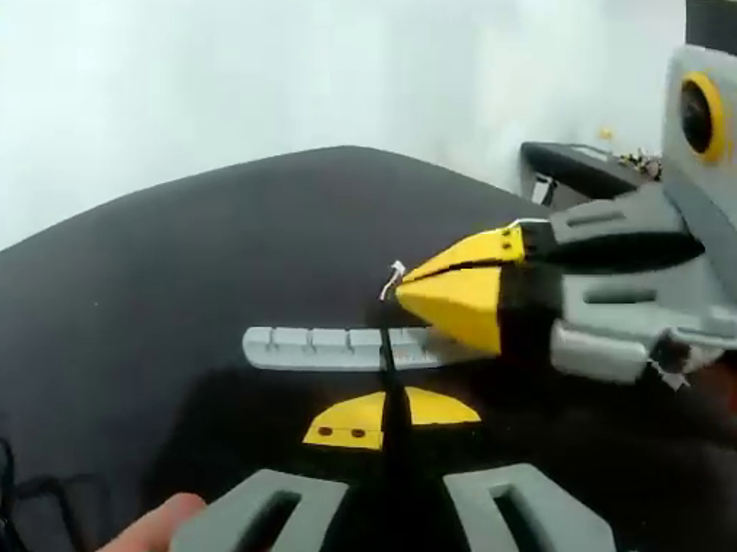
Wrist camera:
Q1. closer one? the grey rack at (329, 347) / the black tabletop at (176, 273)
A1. The grey rack

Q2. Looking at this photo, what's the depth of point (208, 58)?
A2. 0.281 m

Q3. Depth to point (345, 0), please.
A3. 0.331 m

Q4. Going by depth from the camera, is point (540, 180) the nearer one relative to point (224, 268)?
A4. No

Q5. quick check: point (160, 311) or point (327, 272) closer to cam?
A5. Point (160, 311)

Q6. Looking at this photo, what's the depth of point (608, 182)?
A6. 0.765 m

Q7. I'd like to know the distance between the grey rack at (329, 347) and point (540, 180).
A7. 1.189 m

